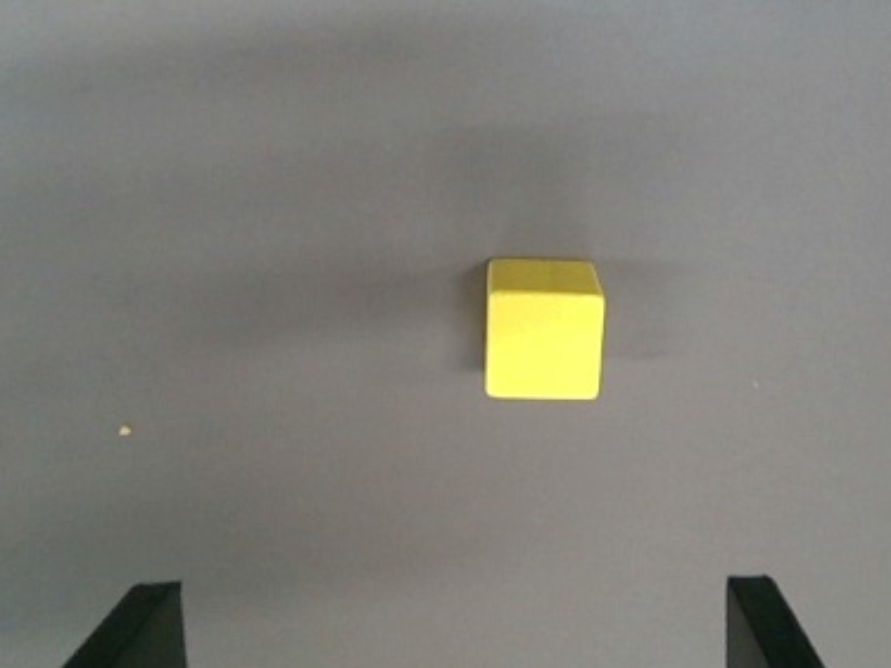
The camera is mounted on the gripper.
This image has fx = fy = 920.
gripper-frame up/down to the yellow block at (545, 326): 0.5 cm up
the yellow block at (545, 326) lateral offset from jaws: 2.5 cm to the right
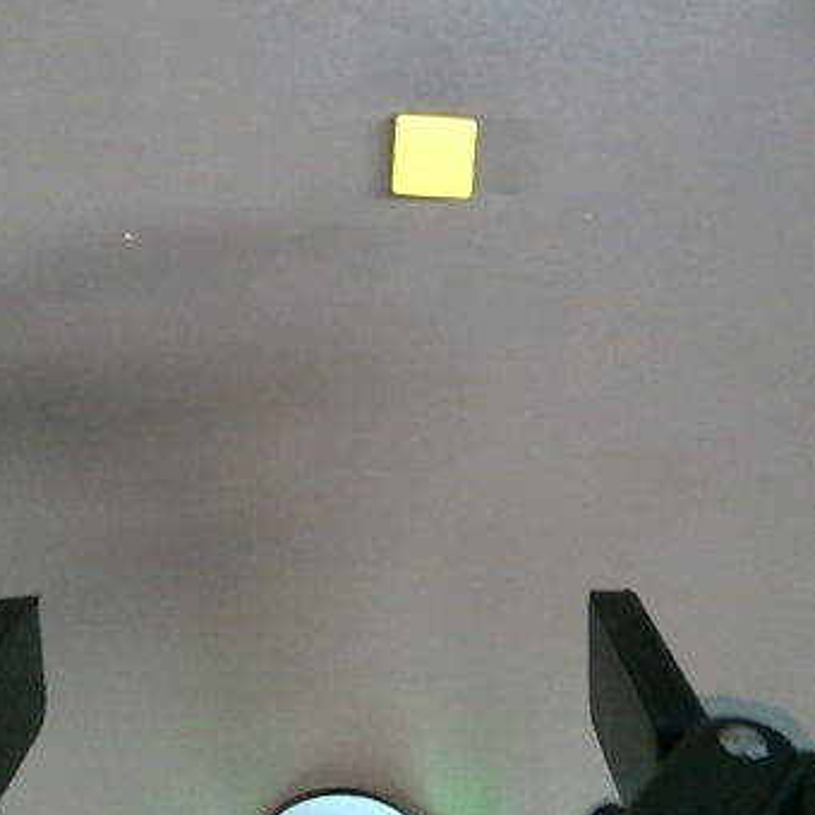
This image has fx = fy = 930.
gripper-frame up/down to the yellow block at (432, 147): 8.8 cm up
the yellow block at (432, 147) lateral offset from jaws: 4.9 cm to the right
